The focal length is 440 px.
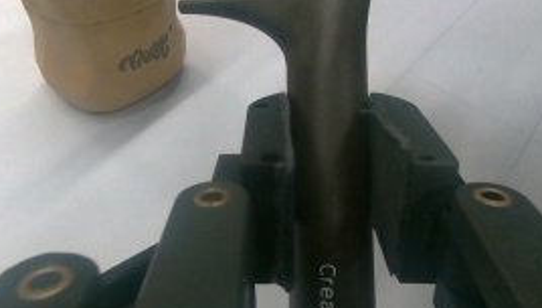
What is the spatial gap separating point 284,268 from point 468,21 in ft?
1.103

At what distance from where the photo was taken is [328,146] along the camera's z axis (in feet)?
0.312

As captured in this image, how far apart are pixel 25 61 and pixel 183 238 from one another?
276mm

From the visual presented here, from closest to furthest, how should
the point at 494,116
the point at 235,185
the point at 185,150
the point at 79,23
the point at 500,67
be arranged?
the point at 235,185
the point at 79,23
the point at 185,150
the point at 494,116
the point at 500,67

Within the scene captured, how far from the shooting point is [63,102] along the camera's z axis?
27.3 centimetres

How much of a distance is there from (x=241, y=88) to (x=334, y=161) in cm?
20.1

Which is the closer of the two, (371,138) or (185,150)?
(371,138)

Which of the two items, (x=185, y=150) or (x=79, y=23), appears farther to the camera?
(x=185, y=150)

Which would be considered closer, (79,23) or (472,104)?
(79,23)

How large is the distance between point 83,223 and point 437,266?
0.186 meters

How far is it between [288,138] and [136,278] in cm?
3.9

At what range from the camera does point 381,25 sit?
0.341 meters

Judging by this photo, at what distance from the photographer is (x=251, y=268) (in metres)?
0.070

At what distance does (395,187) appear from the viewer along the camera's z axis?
0.084m

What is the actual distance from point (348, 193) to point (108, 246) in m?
0.156

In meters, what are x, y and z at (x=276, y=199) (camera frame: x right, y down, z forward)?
(0.001, 0.008, 0.081)

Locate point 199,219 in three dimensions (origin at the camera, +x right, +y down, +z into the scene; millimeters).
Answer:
(-12, 11, 73)

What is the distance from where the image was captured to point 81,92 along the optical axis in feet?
0.821

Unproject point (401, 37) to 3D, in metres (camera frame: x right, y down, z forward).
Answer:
(0.100, -0.088, 0.333)

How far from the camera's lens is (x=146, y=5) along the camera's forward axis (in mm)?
235

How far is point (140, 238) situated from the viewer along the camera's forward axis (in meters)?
0.216

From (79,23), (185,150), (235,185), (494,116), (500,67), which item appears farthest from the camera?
(500,67)

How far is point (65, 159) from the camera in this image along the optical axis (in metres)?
0.246
